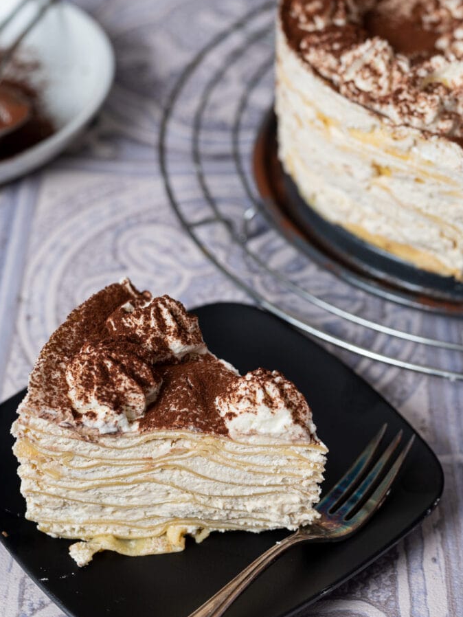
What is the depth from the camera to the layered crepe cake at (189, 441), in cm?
52.4
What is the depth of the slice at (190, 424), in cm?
52.4
